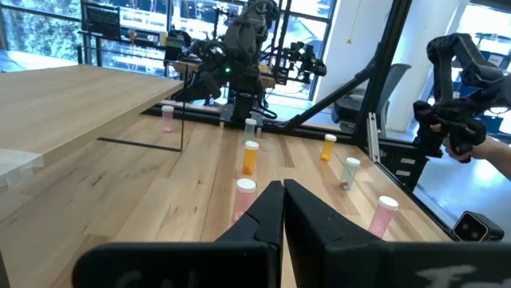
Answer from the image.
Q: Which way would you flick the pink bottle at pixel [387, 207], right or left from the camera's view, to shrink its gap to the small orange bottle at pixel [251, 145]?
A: left
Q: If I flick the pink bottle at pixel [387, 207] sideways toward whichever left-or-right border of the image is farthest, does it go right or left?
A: left
